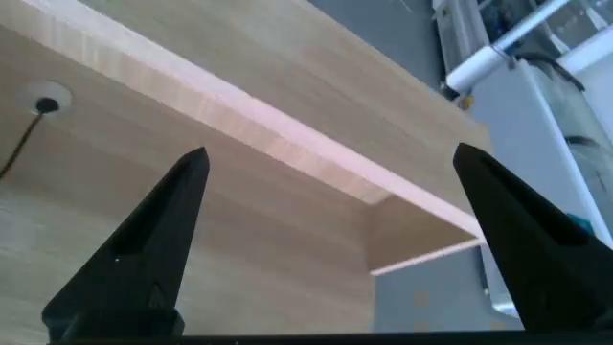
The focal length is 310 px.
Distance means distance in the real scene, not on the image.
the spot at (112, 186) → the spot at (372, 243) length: 458 millimeters
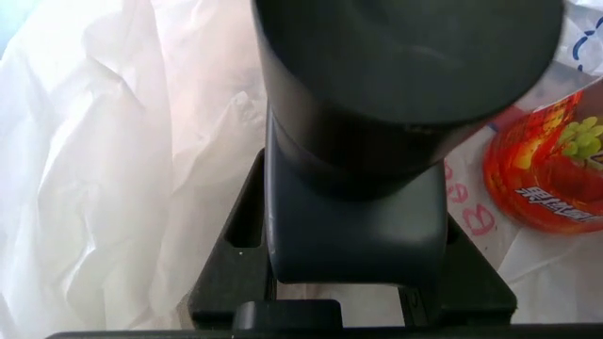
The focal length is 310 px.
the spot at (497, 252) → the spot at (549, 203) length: 34 millimeters
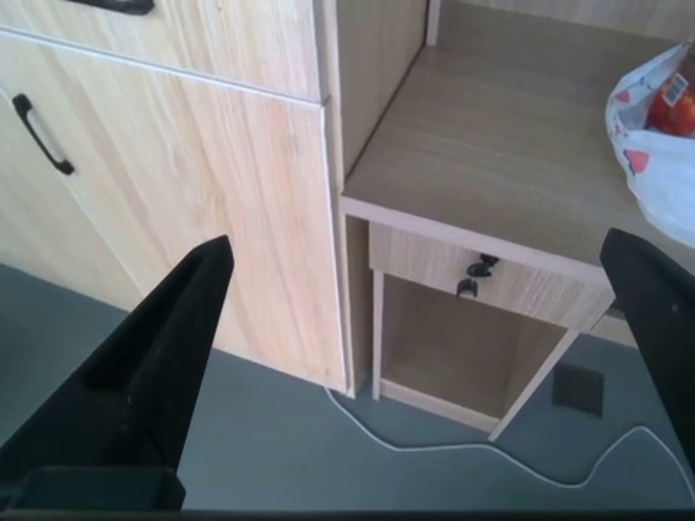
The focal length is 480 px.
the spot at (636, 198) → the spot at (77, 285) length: 1104 millimeters
